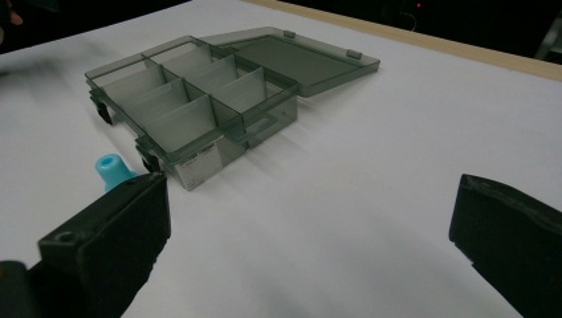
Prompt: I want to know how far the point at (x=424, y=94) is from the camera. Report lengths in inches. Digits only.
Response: 11.6

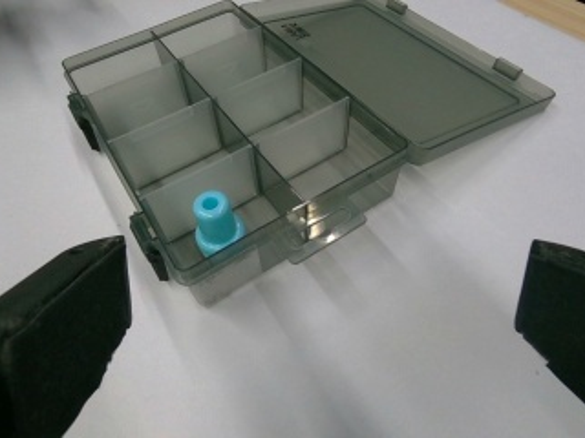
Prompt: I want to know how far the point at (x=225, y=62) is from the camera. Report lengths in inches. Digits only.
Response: 10.8

